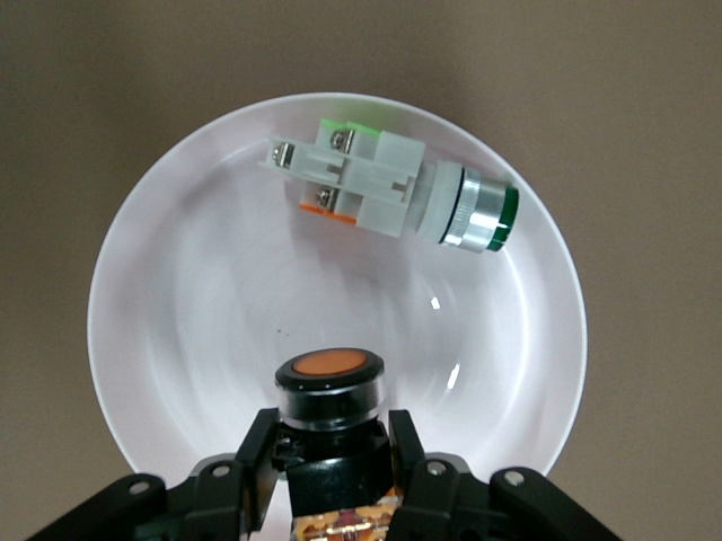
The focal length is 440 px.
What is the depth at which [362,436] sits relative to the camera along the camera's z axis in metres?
0.133

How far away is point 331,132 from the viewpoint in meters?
0.135

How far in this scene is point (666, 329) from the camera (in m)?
0.169

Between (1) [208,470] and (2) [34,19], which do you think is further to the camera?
(2) [34,19]

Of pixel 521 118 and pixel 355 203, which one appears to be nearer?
pixel 355 203

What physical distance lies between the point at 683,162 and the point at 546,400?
102 millimetres

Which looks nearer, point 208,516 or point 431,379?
point 208,516

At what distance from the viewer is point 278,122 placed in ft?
0.497

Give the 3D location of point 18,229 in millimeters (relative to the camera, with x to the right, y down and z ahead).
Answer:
(-143, -18, 179)

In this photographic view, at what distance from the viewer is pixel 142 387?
178mm

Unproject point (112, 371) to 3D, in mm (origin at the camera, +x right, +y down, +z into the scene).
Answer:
(-99, 39, 171)

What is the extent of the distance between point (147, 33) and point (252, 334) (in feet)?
0.405

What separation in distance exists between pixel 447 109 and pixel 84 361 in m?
0.183

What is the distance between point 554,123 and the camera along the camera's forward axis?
161mm

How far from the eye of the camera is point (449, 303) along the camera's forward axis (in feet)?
0.560

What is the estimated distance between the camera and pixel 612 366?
0.565ft

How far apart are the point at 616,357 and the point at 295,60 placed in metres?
0.170

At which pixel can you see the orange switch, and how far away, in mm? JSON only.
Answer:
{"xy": [331, 396], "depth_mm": 126}

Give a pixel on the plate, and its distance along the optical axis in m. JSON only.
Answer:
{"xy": [170, 293], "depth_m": 0.176}
